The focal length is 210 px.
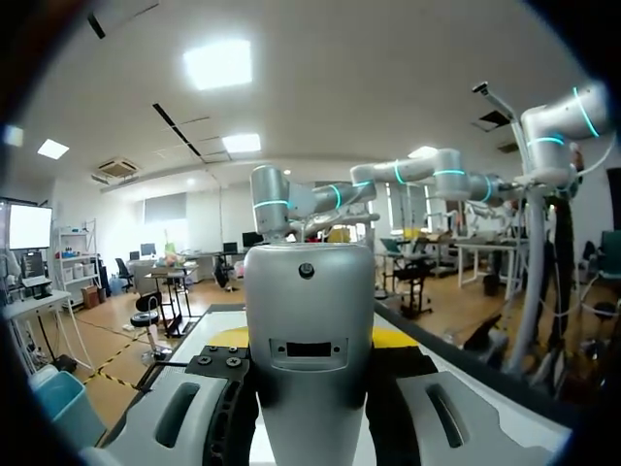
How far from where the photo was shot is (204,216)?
4.38 m

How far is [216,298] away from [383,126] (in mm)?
4096

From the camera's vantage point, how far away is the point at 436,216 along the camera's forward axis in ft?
14.96

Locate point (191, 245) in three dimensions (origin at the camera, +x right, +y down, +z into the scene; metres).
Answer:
(-2.969, 0.118, 4.303)

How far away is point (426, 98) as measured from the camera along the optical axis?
184.4 centimetres

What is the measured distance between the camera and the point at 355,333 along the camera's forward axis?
0.221 feet

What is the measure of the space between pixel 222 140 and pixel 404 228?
158.33 inches

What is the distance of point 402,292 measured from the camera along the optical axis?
2.64 m

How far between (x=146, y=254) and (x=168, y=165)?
94.84 inches

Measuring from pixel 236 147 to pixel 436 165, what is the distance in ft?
10.76

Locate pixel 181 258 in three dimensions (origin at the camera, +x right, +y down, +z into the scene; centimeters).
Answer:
(-164.2, 22.8, 214.4)

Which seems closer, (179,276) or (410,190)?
(179,276)

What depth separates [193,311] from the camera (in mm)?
2622

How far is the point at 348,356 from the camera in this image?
0.07 meters

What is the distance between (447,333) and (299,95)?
3.00 m

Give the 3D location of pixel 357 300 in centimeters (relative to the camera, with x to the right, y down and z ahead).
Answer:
(1.5, 2.1, 6.8)

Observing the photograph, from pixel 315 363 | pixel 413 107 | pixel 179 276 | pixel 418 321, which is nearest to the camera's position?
pixel 315 363

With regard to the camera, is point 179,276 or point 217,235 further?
point 217,235

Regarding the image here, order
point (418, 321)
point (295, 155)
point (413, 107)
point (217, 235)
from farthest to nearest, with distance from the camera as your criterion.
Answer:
point (217, 235) → point (295, 155) → point (413, 107) → point (418, 321)

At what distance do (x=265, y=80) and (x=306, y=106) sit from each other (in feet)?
2.39

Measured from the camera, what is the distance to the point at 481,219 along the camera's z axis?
2.87 m

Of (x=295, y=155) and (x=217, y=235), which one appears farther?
(x=217, y=235)

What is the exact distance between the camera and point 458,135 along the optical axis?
2.64 m
